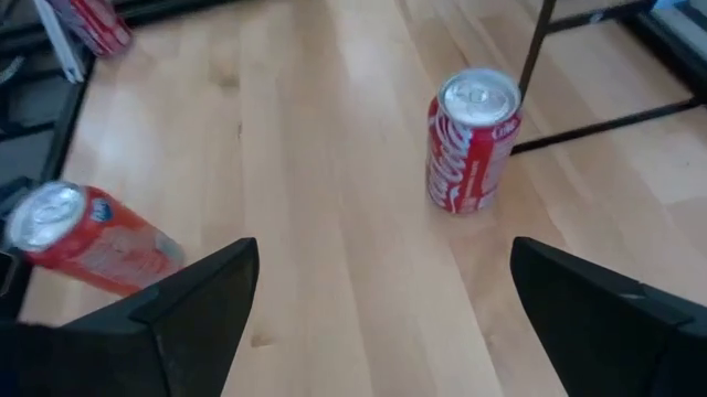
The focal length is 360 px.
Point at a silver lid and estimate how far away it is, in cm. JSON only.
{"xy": [479, 94], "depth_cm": 24.6}
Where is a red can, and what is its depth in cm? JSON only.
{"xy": [90, 17], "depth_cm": 50.1}
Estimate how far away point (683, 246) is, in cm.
29.3
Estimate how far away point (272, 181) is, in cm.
38.8
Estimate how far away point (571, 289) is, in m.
0.083
